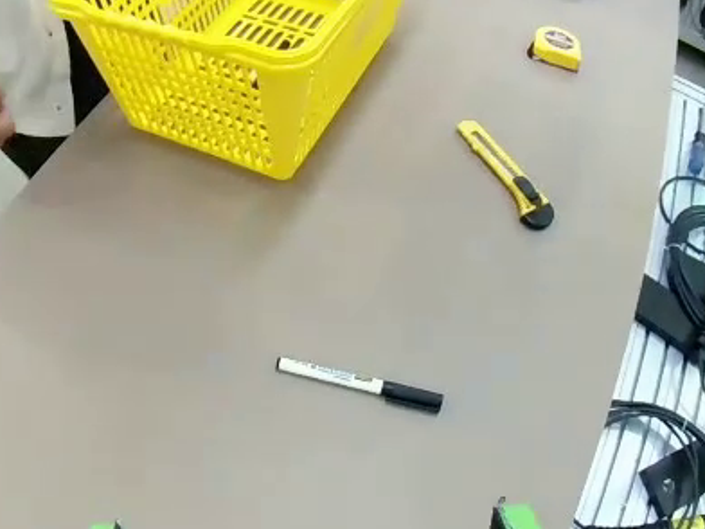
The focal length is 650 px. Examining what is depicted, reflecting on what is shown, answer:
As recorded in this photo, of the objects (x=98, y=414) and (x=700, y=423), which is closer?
(x=98, y=414)

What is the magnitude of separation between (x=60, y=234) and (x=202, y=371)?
0.204 m

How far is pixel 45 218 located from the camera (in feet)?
1.918

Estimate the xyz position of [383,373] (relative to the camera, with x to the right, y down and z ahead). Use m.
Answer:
(0.026, 0.089, 0.529)

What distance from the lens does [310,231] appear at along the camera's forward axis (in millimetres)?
597

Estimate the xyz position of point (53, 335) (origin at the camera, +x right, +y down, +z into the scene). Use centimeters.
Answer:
(-25.9, 5.9, 52.2)

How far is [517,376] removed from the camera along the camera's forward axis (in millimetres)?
536

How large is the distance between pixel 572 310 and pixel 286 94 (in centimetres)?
31.5

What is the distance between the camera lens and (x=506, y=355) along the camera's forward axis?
0.545m

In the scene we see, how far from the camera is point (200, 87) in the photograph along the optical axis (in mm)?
524

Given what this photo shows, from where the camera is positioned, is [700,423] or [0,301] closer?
[0,301]

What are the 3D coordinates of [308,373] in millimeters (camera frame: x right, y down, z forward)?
(-35, 88, 520)

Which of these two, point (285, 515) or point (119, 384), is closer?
point (285, 515)

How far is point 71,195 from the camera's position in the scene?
1.973 feet

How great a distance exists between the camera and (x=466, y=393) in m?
0.524

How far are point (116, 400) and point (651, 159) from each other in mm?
615

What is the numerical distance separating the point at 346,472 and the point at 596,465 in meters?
0.314

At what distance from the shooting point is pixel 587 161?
67.6 centimetres

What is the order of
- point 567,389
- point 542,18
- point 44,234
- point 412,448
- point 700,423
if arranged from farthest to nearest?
point 542,18 → point 700,423 → point 44,234 → point 567,389 → point 412,448

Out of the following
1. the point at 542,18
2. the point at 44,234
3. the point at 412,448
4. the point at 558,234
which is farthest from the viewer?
the point at 542,18

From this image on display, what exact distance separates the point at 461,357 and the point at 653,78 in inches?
19.71

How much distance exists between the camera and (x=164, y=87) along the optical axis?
1.796 ft

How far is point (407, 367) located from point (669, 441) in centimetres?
36.3
